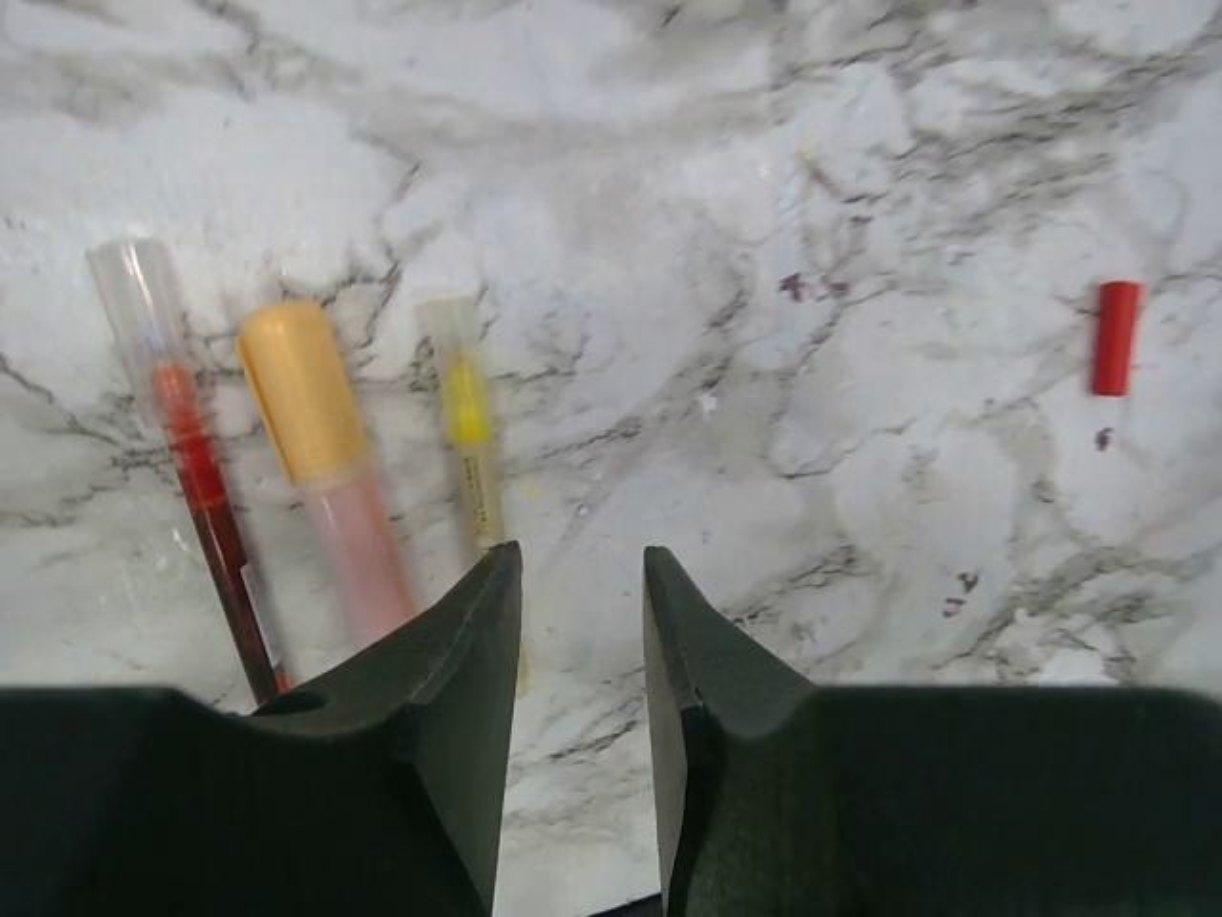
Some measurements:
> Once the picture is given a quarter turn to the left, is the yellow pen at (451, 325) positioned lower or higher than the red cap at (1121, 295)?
Lower
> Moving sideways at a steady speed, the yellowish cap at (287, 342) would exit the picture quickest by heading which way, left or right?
Left
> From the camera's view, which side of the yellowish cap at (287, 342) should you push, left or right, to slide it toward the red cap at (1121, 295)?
Left
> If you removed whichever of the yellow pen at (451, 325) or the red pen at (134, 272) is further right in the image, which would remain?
The red pen
